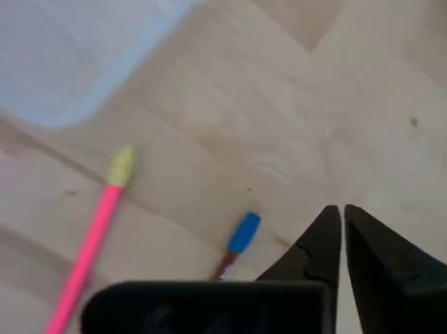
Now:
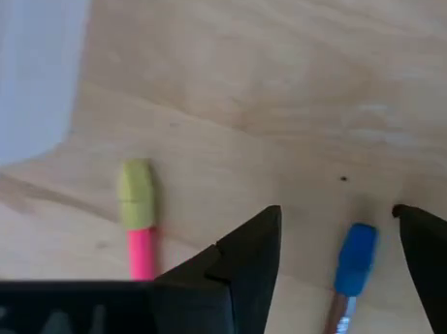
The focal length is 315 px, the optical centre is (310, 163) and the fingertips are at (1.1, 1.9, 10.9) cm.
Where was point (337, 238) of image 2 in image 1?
[236, 220]
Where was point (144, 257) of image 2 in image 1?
[109, 206]
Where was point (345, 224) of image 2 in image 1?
[243, 213]
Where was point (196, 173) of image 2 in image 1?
[166, 164]
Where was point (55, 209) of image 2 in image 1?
[41, 158]
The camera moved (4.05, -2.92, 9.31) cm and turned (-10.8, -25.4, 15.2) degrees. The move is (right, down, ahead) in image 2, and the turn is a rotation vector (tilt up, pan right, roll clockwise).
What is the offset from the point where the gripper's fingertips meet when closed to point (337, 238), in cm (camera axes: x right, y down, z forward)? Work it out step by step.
Match in image 1: (236, 220)
Lens distortion: small
Corrected for the turn = (236, 220) rotated by (10.8, 25.4, -15.2) degrees = (386, 158)
Disparity in y = 158 − 238 = -80 px
Pixels from centre = 158 − 163 = -5 px
Depth = (focal length × move down − pixels from centre × move ahead) / disparity = (315 × (-2.92) − (-5) × 9.31) / (-80) = (-919.8 − (-46.55)) / (-80) = -873.25 / (-80) = 10.9 cm
Right of the camera = (x − centre x) × depth / focal length = (337 − 310) × 10.9 / 315 = 0.9 cm
Down from the camera = (y − centre y) × depth / focal length = (238 − 163) × 10.9 / 315 = 2.6 cm
Offset = (right, down, depth) − fingertips = (0.9, 2.6, 10.9) − (1.1, 1.9, 10.9) = (-0.2, 0.7, 0.0) cm
Between the fingers? yes
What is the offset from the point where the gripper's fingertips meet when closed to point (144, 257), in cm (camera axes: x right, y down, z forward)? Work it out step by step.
Match in image 1: (109, 206)
Lens distortion: small
Corrected for the turn = (109, 206) rotated by (10.8, 25.4, -15.2) degrees = (279, 170)
Disparity in x = 279 − 144 = 135 px
Pixels from centre = 279 − 310 = -31 px
Depth = (focal length × move right − pixels from centre × move ahead) / disparity = (315 × 4.05 − (-31) × 9.31) / 135 = (1275.75 − (-288.61)) / 135 = 1564.36 / 135 = 11.6 cm
Right of the camera = (x − centre x) × depth / focal length = (144 − 310) × 11.6 / 315 = -6.1 cm
Down from the camera = (y − centre y) × depth / focal length = (257 − 163) × 11.6 / 315 = 3.5 cm
Offset = (right, down, depth) − fingertips = (-6.1, 3.5, 11.6) − (1.1, 1.9, 10.9) = (-7.2, 1.6, 0.7) cm
Between the fingers? no
